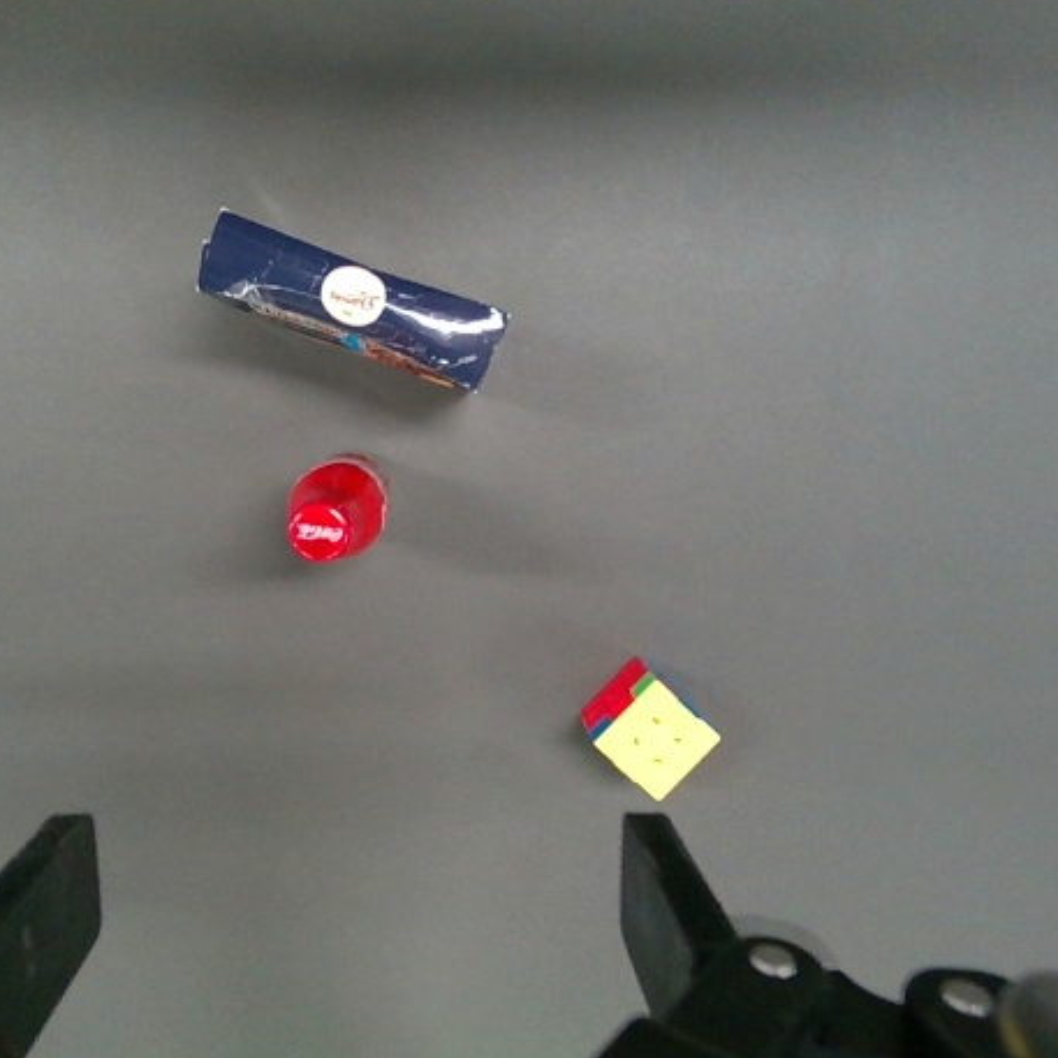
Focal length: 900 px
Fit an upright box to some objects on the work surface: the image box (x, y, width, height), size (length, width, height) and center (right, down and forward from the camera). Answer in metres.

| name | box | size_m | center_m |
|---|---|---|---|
| red bottle | [287, 454, 100, 109] | [0.044, 0.043, 0.185] | [-0.101, -0.018, 0.482] |

